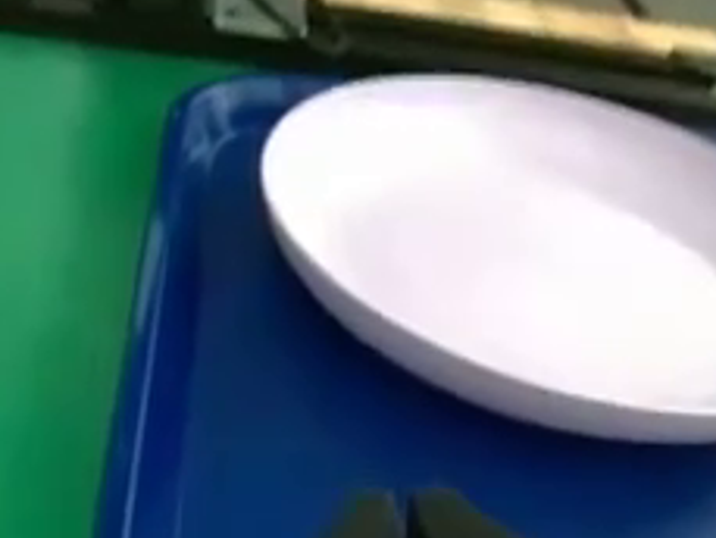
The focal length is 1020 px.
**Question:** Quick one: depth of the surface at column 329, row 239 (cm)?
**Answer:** 40.3

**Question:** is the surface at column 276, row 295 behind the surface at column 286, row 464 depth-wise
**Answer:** yes

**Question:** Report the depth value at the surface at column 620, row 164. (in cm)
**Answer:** 49.5

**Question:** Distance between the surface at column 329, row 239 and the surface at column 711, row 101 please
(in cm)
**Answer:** 30.0

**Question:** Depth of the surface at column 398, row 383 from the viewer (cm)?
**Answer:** 35.7

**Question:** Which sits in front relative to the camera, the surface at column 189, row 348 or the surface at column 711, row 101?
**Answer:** surface at column 189, row 348

